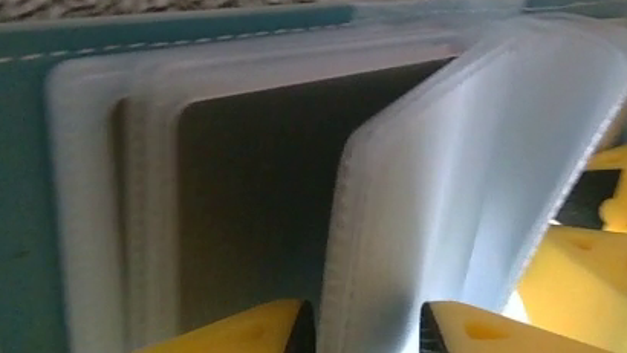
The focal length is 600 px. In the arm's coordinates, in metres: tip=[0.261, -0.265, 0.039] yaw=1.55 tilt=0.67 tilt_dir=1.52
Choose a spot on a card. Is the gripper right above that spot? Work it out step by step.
Card: at (253, 200)
Going straight down, the gripper lands at: (355, 315)
Error right in the picture ≈ -0.008 m
Error up in the picture ≈ 0.020 m
Picture right, in the arm's axes = (cos(yaw), sin(yaw)) = (cos(1.55), sin(1.55)) = (0.021, 1.000)
Picture up, in the arm's axes = (-sin(yaw), cos(yaw)) = (-1.000, 0.021)
Move = error right × picture right + error up × picture up = -0.008 × (0.021, 1.000) + 0.020 × (-1.000, 0.021) = (-0.020, -0.008) m
Goal = tip + move = (0.261, -0.265) + (-0.020, -0.008) = (0.241, -0.273) m
Distance to move = √((-0.020)² + (-0.008)²) = 0.022 m
Lined up (within 0.02 m)? 0.022 ≥ 0.02, so no
